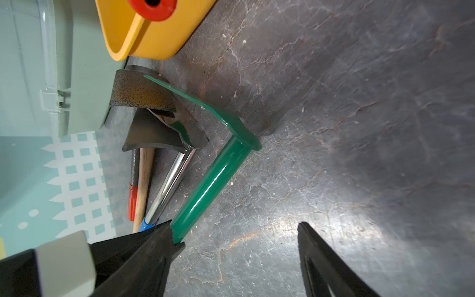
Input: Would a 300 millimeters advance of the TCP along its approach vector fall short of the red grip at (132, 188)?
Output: No.
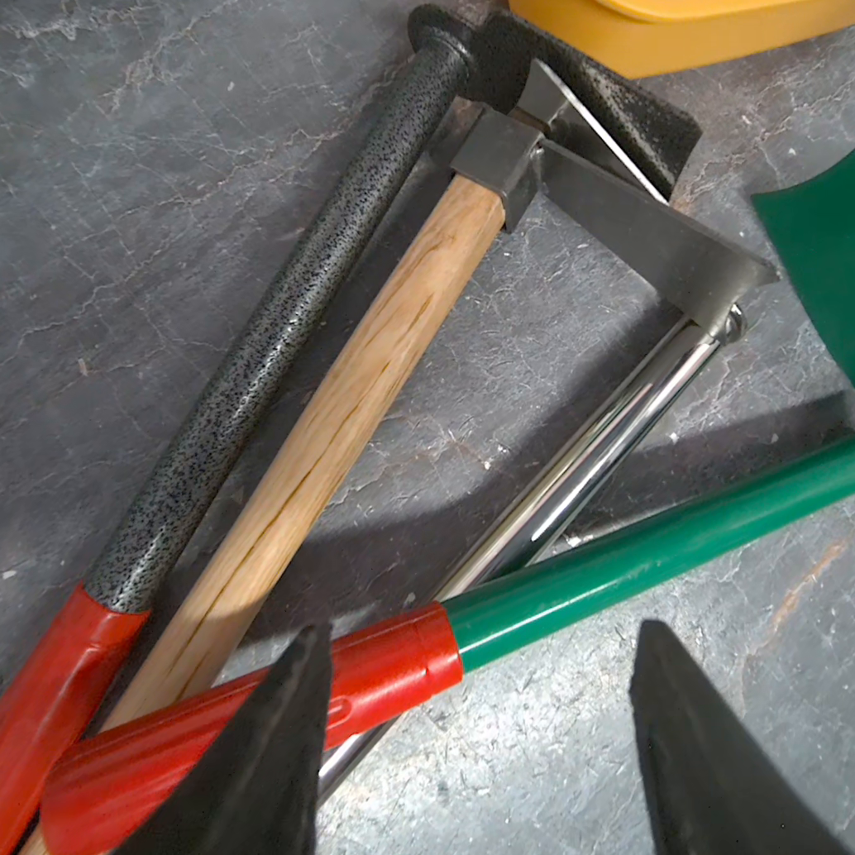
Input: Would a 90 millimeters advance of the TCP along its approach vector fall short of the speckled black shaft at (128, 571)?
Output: No.
